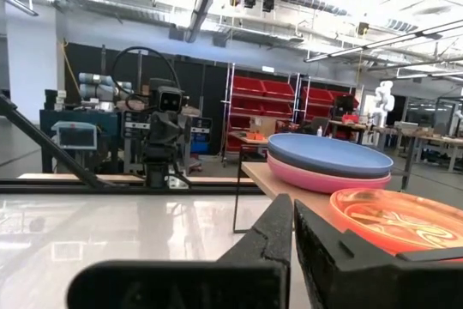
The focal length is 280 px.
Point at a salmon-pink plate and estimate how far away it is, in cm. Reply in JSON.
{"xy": [320, 183], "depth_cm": 36.7}
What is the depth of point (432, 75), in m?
5.265
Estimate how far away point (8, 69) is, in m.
4.028
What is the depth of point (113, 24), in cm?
441.6
